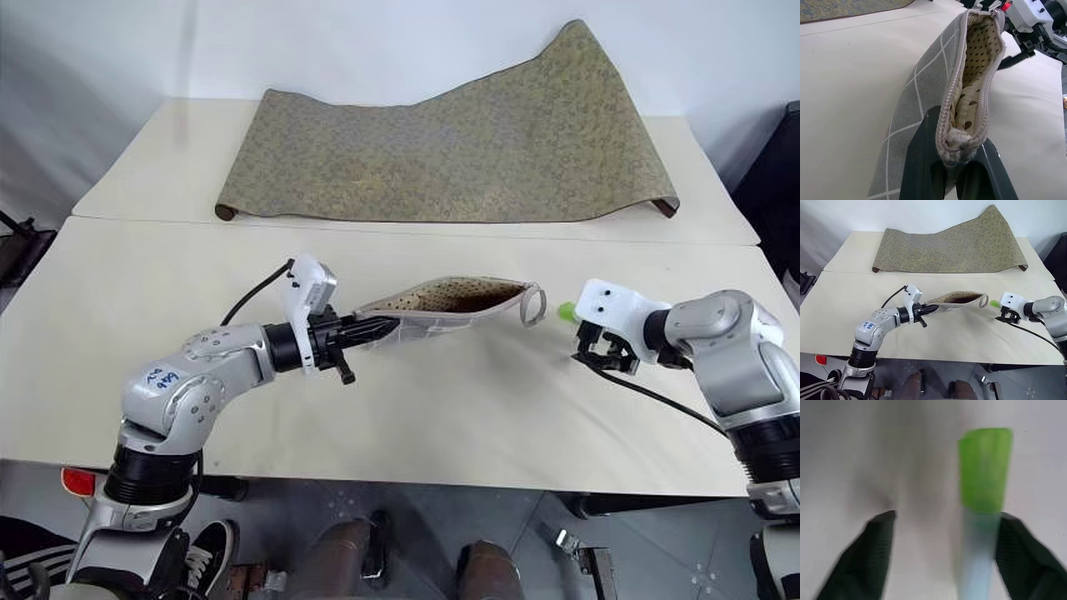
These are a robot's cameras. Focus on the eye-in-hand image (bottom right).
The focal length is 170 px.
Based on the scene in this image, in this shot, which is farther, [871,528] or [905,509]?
[905,509]

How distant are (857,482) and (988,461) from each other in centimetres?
7.6

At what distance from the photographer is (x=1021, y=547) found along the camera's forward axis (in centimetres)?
6.6

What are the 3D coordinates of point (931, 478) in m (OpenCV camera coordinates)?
(-0.001, -0.014, 0.107)

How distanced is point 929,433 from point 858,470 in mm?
48

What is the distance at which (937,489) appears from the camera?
0.11m

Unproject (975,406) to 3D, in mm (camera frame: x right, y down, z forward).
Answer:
(25, -56, 98)

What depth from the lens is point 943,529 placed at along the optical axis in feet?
0.37

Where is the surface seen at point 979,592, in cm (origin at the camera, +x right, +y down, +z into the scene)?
(2.7, 5.4, 9.6)

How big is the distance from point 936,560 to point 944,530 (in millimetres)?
20

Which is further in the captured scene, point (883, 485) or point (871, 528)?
point (883, 485)

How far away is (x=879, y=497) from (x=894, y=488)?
1.0 cm

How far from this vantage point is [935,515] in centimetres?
11.0

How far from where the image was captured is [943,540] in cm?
11.3

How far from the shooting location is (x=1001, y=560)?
74mm

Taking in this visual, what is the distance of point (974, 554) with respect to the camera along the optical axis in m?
0.09

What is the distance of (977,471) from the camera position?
2.64 inches

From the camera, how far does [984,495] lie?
7.1cm

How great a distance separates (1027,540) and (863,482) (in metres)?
0.09

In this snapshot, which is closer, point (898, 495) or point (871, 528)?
point (871, 528)
